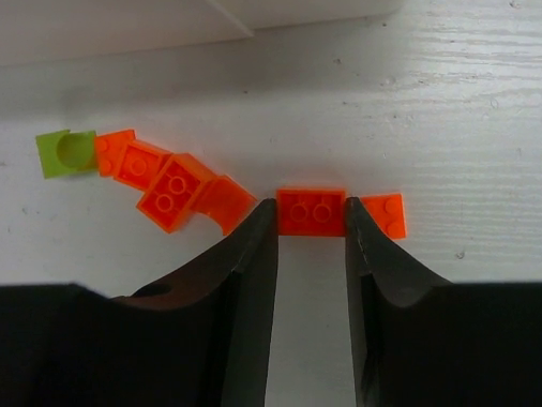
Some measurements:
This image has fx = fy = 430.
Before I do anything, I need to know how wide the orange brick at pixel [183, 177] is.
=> About 0.017 m
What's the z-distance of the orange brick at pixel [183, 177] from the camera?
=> About 0.148 m
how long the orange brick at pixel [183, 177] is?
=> About 0.026 m
